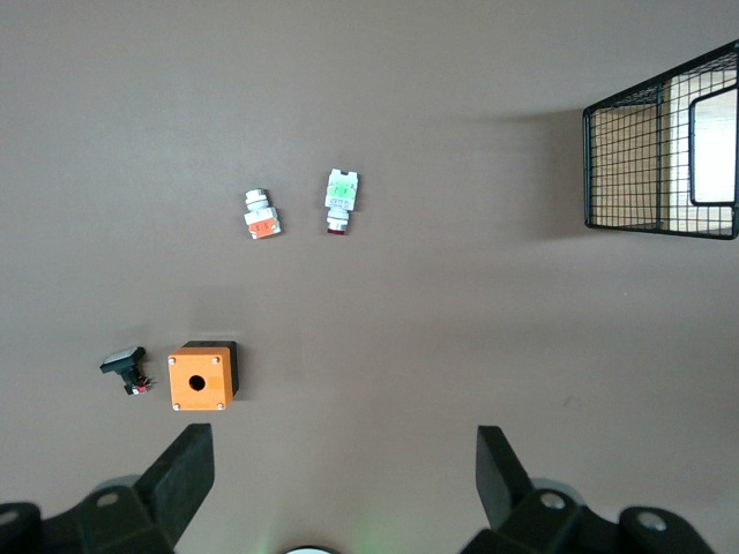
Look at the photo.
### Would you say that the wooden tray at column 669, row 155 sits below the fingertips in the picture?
no

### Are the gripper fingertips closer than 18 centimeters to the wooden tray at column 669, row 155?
no

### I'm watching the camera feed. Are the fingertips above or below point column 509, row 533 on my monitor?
above

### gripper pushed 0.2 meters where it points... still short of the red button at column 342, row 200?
yes

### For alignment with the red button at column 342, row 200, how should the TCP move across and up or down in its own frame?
left 30 millimeters, then up 131 millimeters

